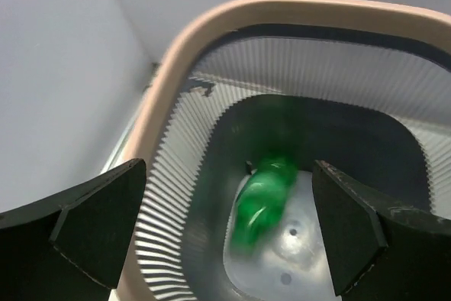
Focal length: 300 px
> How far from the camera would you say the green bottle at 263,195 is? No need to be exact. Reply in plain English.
It's 44 cm away.
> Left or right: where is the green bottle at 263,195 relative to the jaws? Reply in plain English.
My answer: right.
